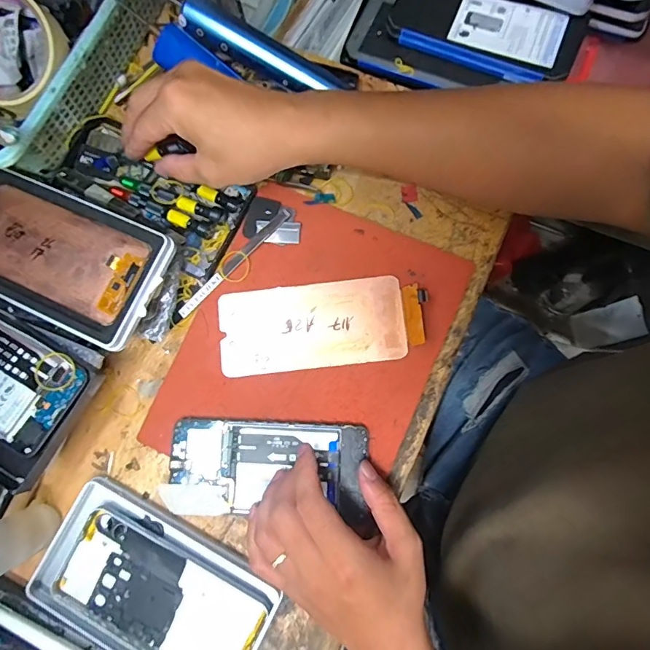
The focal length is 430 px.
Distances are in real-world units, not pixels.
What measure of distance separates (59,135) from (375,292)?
30.7 cm

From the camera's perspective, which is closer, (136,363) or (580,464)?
(580,464)

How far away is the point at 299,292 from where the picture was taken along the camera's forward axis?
37.7 centimetres

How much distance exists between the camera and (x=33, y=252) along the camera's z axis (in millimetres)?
357

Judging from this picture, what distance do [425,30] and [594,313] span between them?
709 millimetres

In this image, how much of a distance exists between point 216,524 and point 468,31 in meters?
0.498

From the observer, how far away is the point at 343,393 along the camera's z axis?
1.194ft

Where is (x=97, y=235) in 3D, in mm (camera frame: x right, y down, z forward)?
(-187, -74, 355)

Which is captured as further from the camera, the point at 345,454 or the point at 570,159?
the point at 345,454

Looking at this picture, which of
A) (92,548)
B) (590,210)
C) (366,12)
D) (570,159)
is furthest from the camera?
(366,12)

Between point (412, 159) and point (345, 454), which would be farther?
point (345, 454)

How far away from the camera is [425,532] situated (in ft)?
1.607

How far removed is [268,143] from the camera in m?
0.298

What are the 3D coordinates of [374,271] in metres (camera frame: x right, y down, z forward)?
(0.043, -0.047, 0.379)

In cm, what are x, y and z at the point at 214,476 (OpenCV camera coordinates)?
(-8.9, 12.2, 35.0)

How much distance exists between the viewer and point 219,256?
38.6 centimetres

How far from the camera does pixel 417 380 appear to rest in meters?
0.361

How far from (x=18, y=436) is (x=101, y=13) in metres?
0.340

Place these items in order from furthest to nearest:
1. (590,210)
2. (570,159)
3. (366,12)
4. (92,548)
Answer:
(366,12)
(92,548)
(590,210)
(570,159)

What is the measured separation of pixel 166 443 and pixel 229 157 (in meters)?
0.233

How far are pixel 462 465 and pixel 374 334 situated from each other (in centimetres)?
23.8

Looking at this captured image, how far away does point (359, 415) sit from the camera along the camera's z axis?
0.359 meters

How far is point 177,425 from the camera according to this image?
360mm
